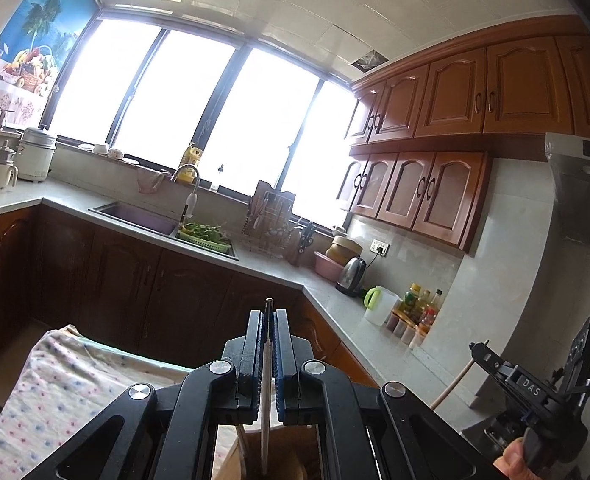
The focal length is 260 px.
Q: As seen in the photo, which lies farther from the camera: the white jug at pixel (x=379, y=310) or the kettle at pixel (x=352, y=276)?
A: The kettle
Q: From where this photo was taken, how far away is point (x=321, y=120)?
A: 196 centimetres
Q: I want to know how far point (x=386, y=126) is from the camera.
A: 136 centimetres
Q: What's the distance to point (x=282, y=284) from the camera position?
A: 128 centimetres
Q: Farther one, point (x=158, y=406) or point (x=207, y=182)?
A: Point (x=207, y=182)
Q: distance from point (x=207, y=182) to the white jug at pixel (x=379, y=310)?
A: 131 centimetres
Q: Give me the depth of point (x=70, y=127).
A: 130 centimetres
